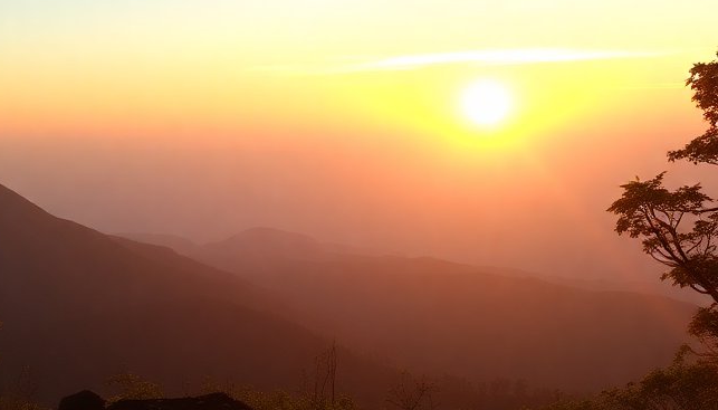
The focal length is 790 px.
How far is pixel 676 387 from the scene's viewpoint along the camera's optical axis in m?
31.8

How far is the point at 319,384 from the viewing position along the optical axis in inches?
1540

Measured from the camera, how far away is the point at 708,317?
54.1 feet

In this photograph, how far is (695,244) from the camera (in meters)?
15.6

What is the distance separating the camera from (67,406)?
1602 centimetres

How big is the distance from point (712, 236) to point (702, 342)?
3.38 metres

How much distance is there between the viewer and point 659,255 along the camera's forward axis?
613 inches

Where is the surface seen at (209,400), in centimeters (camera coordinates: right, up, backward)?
(-331, -429, -1682)

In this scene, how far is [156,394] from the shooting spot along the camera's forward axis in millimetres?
35748

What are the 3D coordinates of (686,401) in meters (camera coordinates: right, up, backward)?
(12.90, -7.91, -32.53)

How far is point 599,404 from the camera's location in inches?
1360

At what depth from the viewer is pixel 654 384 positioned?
31.7 m

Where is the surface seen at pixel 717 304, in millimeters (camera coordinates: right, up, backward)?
(6933, -1998, -16243)
